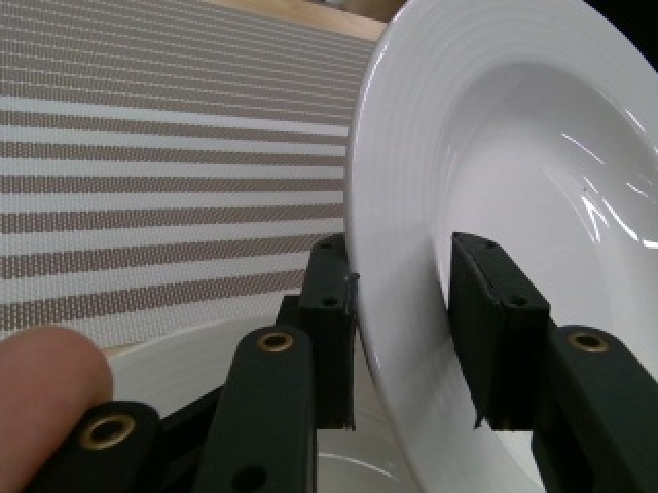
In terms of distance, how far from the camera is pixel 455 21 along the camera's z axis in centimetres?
11.5

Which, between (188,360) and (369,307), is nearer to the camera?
(369,307)

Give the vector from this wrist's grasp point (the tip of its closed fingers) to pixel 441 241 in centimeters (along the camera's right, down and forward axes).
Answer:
(1.2, -0.9, 0.9)

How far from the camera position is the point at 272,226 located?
10.08 inches

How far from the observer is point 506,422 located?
0.078m

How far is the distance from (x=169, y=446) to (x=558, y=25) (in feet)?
0.576

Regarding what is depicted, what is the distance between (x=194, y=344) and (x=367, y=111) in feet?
0.300

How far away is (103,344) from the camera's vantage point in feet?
0.600

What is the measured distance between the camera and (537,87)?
15.5cm

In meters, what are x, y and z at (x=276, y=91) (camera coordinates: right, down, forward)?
(-0.039, -0.118, 0.342)

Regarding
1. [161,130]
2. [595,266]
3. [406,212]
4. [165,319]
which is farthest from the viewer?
[161,130]

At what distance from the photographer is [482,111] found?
5.45 inches

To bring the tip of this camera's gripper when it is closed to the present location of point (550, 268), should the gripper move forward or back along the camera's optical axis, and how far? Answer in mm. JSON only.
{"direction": "forward", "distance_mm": 50}

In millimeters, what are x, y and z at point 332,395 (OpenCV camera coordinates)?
(1, 26, 79)

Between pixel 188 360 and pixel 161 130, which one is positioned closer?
pixel 188 360

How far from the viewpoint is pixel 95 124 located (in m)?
0.252

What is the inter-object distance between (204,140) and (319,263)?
211mm

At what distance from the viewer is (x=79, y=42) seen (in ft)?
0.948

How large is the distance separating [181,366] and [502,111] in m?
0.135

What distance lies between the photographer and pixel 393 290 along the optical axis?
9.0 centimetres

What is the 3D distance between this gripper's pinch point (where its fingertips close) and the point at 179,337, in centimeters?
7.4

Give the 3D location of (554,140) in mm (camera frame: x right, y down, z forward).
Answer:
(89, -42, 170)

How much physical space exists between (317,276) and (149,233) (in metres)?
0.160

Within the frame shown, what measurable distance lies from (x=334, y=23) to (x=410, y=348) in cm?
45.1

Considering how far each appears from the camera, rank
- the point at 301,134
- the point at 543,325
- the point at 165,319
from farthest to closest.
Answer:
the point at 301,134 → the point at 165,319 → the point at 543,325

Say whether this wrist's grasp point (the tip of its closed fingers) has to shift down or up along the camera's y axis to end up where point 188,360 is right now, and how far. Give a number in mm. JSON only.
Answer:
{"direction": "down", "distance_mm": 28}

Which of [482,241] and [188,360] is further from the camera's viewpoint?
[188,360]
